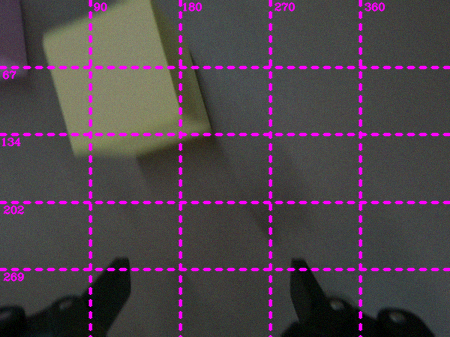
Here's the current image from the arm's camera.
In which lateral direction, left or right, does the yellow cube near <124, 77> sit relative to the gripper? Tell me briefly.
From what I can see, left.
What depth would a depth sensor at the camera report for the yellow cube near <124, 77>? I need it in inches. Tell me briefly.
That's 5.2 inches.
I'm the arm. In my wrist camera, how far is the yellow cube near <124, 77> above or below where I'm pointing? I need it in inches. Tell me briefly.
I'd say 4.3 inches up.
